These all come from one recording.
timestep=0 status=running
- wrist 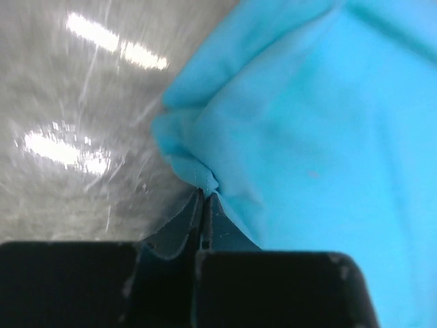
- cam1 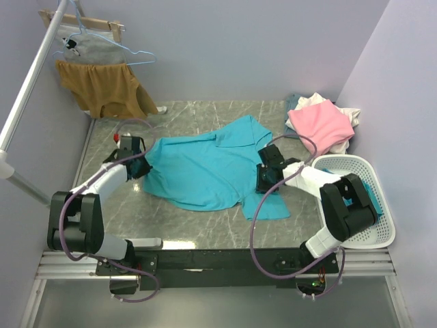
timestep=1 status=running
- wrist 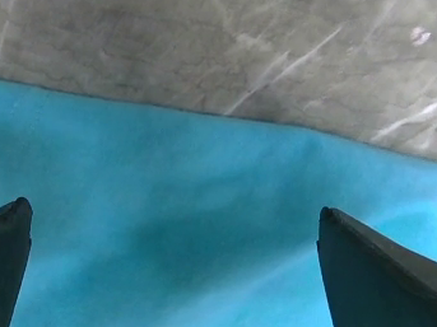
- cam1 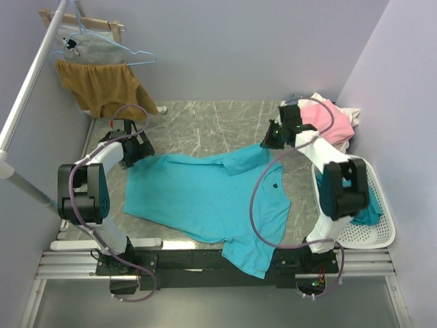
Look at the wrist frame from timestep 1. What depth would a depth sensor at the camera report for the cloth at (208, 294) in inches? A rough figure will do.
8
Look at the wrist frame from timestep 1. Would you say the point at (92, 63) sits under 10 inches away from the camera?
yes
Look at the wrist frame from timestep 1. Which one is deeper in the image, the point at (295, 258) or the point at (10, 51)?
point at (295, 258)
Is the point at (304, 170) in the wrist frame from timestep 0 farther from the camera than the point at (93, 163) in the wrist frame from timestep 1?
yes
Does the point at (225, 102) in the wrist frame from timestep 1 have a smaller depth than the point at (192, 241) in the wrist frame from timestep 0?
no
